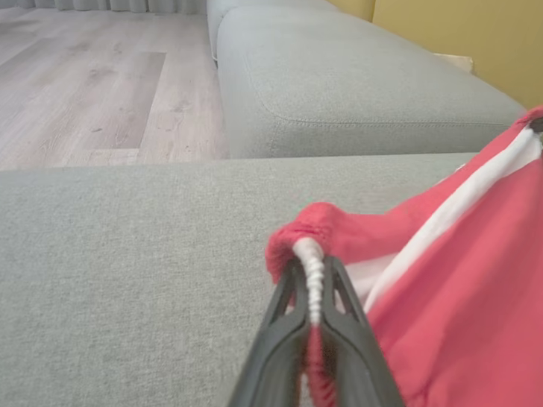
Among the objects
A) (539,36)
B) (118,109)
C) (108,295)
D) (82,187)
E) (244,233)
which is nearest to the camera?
(108,295)

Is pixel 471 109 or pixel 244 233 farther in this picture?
pixel 471 109

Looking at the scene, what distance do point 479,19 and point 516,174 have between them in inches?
33.74

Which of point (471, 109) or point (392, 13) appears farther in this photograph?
point (392, 13)

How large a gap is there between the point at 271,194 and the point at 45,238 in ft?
0.531

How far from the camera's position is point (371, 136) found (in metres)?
0.580

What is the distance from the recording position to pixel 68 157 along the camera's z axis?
1.126 meters

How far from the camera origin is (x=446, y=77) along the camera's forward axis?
0.736 meters

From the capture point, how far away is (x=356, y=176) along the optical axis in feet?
1.116

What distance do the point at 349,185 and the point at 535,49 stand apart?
687 millimetres

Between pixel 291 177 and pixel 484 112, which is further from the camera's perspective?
pixel 484 112

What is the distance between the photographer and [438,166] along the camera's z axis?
0.371 metres

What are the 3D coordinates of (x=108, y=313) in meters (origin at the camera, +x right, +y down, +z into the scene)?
(-0.086, 0.059, 0.198)

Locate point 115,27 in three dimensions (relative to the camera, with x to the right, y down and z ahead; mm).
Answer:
(-1068, -1219, 2737)

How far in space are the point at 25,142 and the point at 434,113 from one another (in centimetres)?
118.5

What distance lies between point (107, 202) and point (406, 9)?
1.279m

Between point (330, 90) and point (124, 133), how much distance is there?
2.896 ft

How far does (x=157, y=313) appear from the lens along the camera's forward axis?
7.80 inches

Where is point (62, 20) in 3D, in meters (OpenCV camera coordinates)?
(-1.483, -1.303, 2.838)

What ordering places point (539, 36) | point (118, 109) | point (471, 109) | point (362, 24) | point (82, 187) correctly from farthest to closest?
point (118, 109) → point (362, 24) → point (539, 36) → point (471, 109) → point (82, 187)

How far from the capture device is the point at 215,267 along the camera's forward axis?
0.743 ft

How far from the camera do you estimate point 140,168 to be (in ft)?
1.165

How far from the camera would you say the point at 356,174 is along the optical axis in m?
0.344
